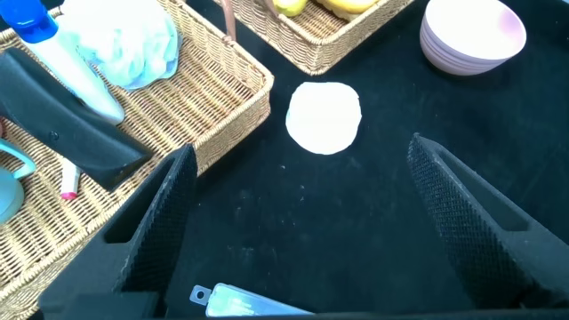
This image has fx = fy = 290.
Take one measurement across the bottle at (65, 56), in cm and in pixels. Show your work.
Physical span ≈ 3.1 cm
Endpoints: (51, 70), (75, 48)
Span in the image = √((75 - 51)² + (70 - 48)²) = 33 px
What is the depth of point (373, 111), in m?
0.426
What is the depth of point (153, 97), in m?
0.392
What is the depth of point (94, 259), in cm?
7.0
